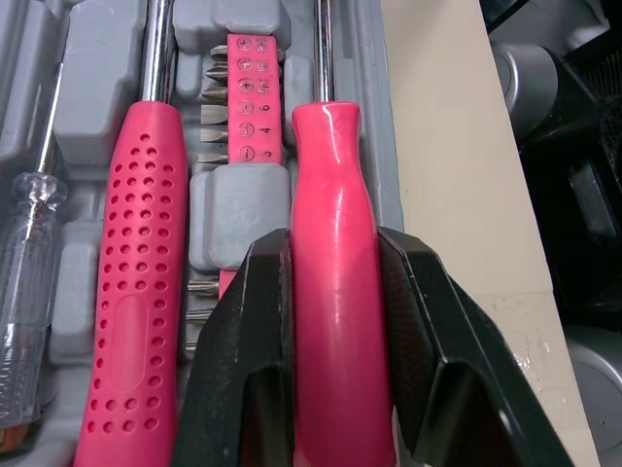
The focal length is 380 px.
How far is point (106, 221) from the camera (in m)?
0.099
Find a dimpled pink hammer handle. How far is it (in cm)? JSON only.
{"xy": [128, 425], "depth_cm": 8.5}
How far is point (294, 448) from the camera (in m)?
0.070
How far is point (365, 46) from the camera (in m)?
0.127
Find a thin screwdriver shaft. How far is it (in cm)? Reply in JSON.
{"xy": [325, 89], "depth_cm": 12.0}
